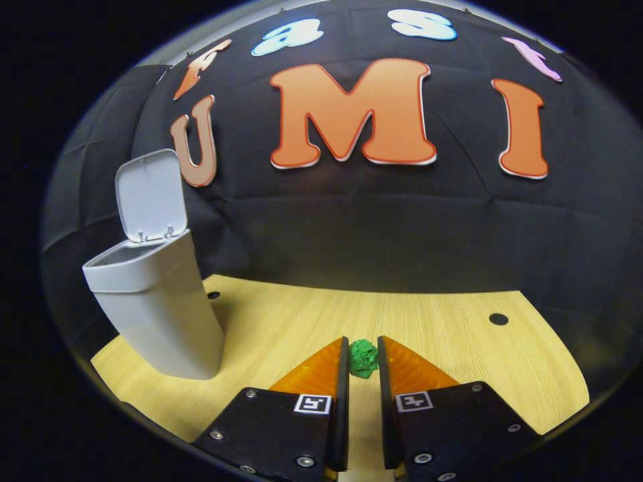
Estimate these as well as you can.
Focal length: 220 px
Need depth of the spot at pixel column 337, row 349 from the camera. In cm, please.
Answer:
From where the picture was taken, the spot at pixel column 337, row 349 is about 11.2 cm away.
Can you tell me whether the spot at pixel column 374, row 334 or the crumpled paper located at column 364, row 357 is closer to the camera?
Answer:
Comparing the spot at pixel column 374, row 334 with the crumpled paper located at column 364, row 357, the nearer to the camera is the crumpled paper located at column 364, row 357.
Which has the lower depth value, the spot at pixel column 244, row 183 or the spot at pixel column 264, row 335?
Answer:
Comparing how far the spot at pixel column 244, row 183 and the spot at pixel column 264, row 335 are from the camera, the nearer is the spot at pixel column 264, row 335.
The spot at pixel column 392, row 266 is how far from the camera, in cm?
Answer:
The depth of the spot at pixel column 392, row 266 is 51.3 cm.
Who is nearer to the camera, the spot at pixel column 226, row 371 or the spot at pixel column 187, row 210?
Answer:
Between the spot at pixel column 226, row 371 and the spot at pixel column 187, row 210, the one closer to the camera is the spot at pixel column 226, row 371.
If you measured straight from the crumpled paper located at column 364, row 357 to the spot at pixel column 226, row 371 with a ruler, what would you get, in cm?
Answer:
The distance separating the crumpled paper located at column 364, row 357 and the spot at pixel column 226, row 371 is roughly 36.3 cm.
